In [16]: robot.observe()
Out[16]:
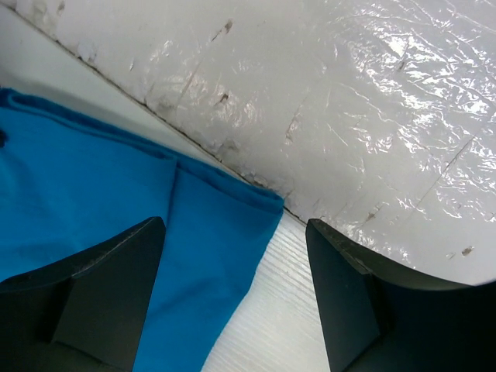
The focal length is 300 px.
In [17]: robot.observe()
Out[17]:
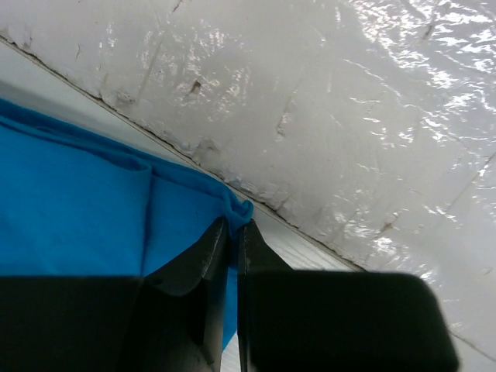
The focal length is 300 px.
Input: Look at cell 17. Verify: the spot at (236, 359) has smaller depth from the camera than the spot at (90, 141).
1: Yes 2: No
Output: 2: No
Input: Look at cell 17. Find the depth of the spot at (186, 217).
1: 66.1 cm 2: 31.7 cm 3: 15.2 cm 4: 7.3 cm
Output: 3: 15.2 cm
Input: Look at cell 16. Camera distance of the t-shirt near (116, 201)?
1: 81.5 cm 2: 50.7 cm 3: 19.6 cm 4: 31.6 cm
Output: 3: 19.6 cm
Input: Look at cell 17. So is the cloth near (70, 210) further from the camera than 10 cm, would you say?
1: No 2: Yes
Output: 2: Yes
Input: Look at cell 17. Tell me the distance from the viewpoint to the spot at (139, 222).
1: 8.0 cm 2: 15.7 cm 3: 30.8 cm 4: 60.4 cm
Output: 2: 15.7 cm
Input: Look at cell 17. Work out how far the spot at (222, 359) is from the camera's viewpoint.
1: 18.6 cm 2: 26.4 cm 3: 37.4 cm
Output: 1: 18.6 cm
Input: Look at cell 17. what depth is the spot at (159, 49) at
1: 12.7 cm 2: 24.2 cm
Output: 1: 12.7 cm
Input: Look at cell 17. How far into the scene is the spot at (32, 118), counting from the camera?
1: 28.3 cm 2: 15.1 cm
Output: 2: 15.1 cm
